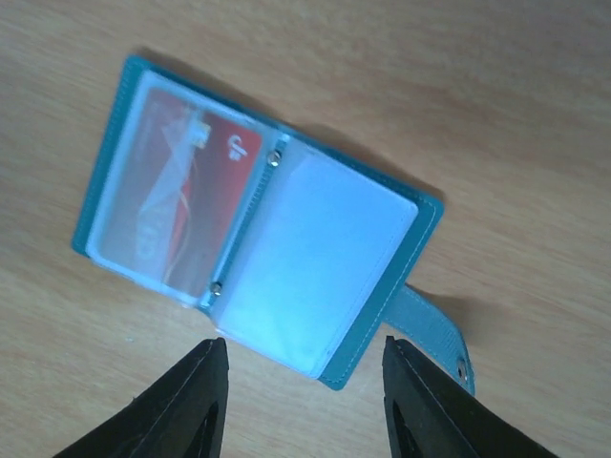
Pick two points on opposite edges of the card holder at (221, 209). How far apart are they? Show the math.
Physical span ≈ 18.8 cm
Edge pixels: (99, 155), (456, 328)
Span in the image = √((456 − 99)² + (328 − 155)²) = 397 px
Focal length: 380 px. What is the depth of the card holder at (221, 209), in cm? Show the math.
Depth = focal length × physical span / span in the image = 380 × 18.8 / 397 = 18.0 cm
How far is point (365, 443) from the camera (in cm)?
20.0
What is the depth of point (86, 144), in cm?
18.8
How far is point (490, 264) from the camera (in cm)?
17.1
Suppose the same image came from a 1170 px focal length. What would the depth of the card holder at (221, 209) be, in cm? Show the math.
Depth = focal length × physical span / span in the image = 1170 × 18.8 / 397 = 55.4 cm
